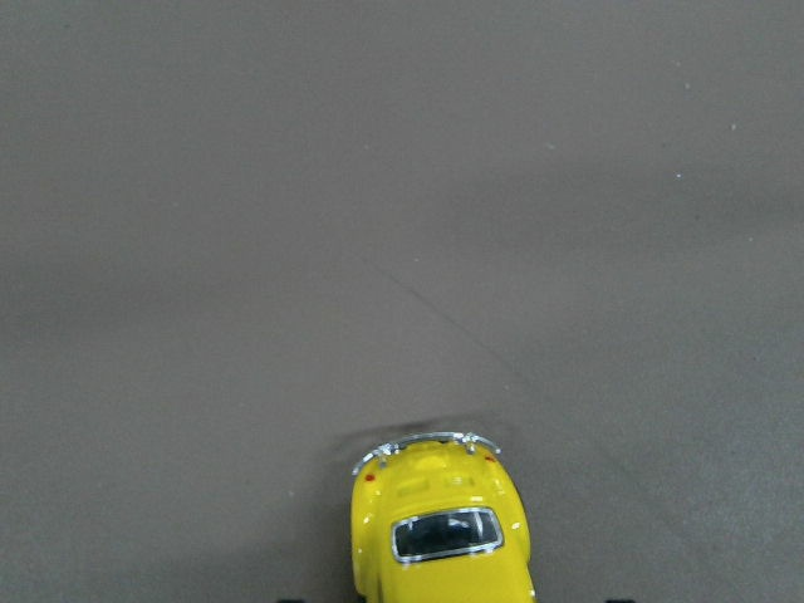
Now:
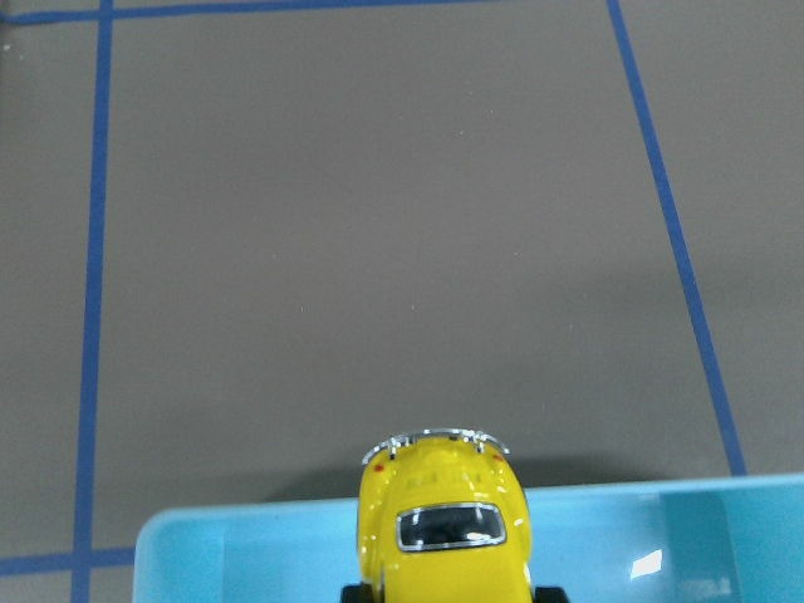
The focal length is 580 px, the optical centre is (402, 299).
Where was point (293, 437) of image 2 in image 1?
out of view
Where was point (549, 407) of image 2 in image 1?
out of view
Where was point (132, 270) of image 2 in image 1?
out of view
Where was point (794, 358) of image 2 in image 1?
out of view
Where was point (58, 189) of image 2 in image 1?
out of view
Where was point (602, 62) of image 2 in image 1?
out of view
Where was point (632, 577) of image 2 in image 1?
out of view
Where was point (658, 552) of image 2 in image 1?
out of view
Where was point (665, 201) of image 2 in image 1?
out of view
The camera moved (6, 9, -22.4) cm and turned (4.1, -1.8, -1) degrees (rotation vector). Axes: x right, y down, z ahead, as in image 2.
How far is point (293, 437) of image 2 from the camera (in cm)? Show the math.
In image 1: out of view, so can't triangulate
Depth ≈ 35.9 cm
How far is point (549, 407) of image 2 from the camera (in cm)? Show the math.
In image 1: out of view, so can't triangulate
Depth ≈ 37.2 cm
